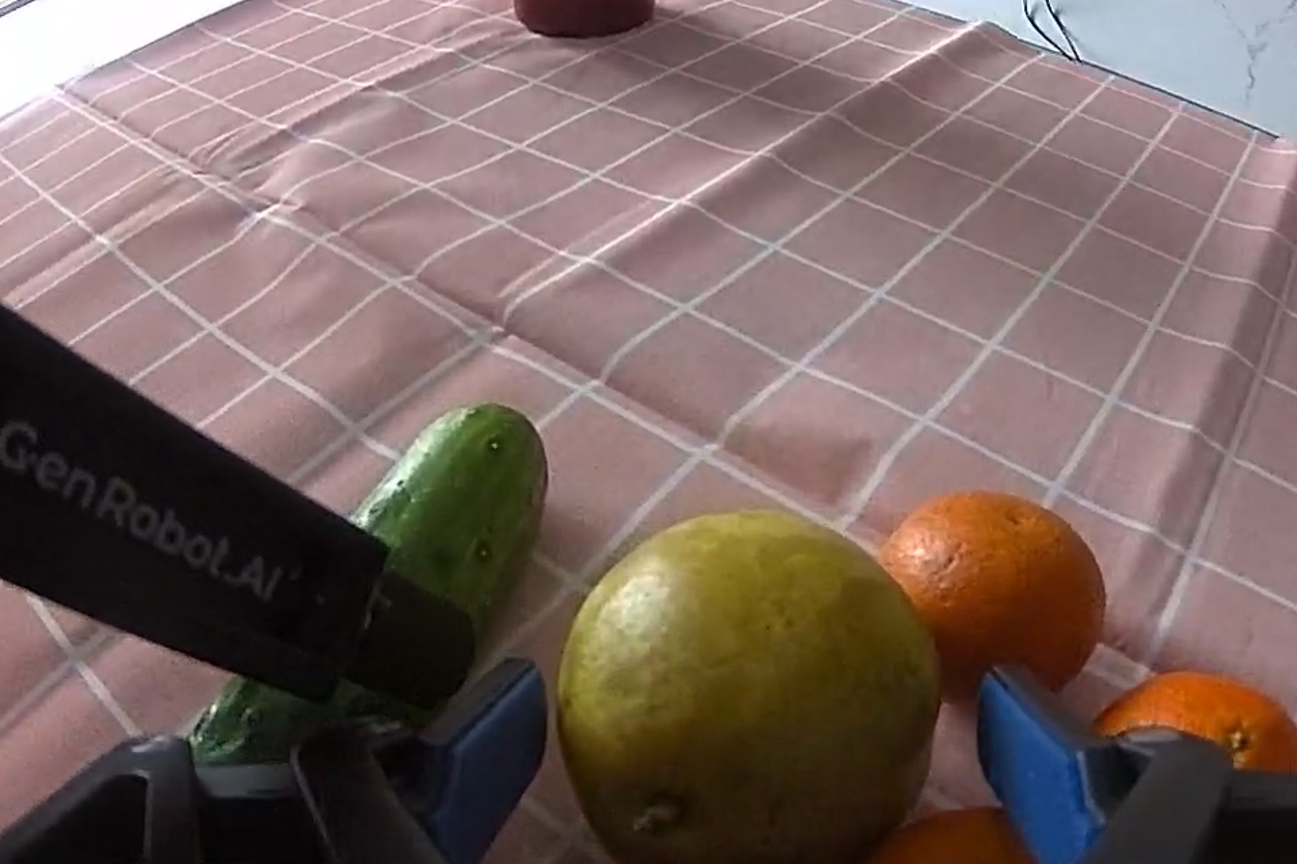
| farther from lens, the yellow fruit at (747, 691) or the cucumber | The cucumber. |
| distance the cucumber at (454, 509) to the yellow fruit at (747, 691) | 8.1 cm. |
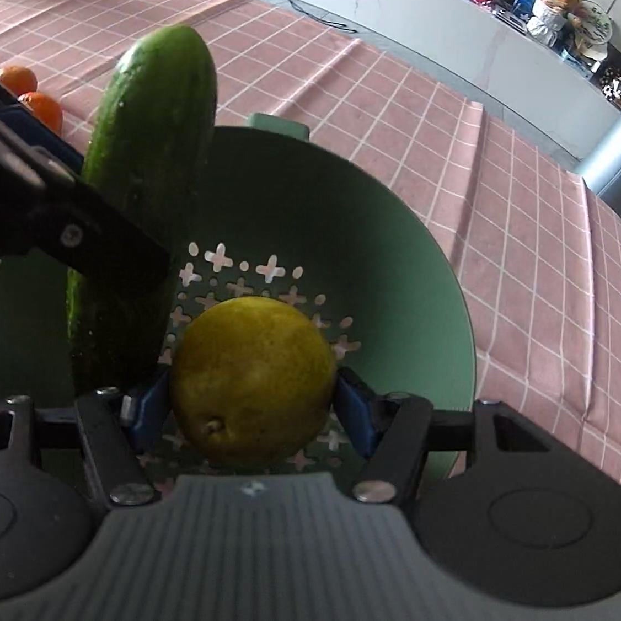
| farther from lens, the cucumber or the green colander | The green colander. |
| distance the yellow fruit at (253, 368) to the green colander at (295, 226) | 12.7 cm. |
